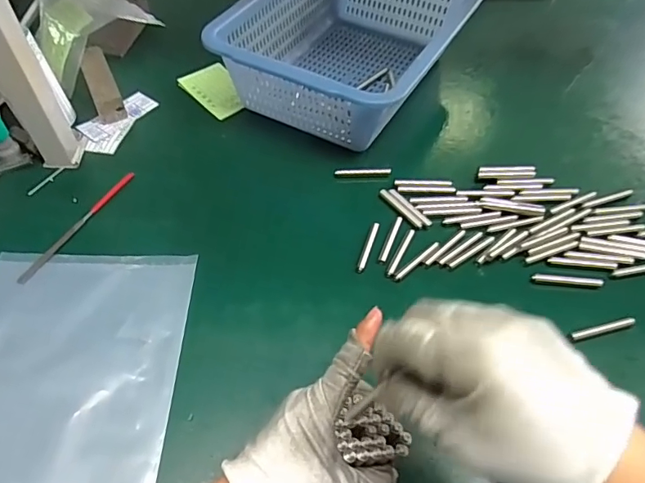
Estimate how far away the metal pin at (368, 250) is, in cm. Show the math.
Edges: (376, 222), (358, 273)
True size ≈ 5.1 cm
Apparent size = √((376 - 358)² + (273 - 222)²) = 54 px
Focal length ≈ 470 px
Distance from the camera = focal length · true size / apparent size = 470 · 5.1 / 54 = 44.4 cm
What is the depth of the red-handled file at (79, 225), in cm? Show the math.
Edges: (18, 283), (133, 172)
True size ≈ 16.0 cm
Apparent size = √((133 - 18)² + (283 - 172)²) = 160 px
Distance from the camera = focal length · true size / apparent size = 470 · 16.0 / 160 = 47.0 cm
